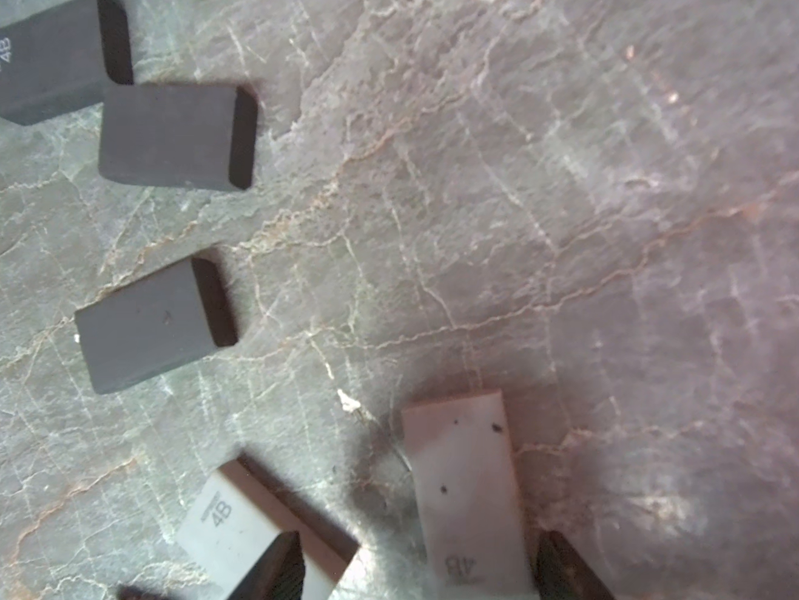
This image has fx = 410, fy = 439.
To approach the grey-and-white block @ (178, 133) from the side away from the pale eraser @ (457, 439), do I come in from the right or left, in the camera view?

left

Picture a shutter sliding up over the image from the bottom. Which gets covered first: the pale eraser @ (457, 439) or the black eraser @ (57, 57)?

the pale eraser

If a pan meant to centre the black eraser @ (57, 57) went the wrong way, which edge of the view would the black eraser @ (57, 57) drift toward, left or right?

left

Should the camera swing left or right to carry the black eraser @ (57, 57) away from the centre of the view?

right

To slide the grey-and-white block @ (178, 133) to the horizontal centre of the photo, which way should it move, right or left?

right

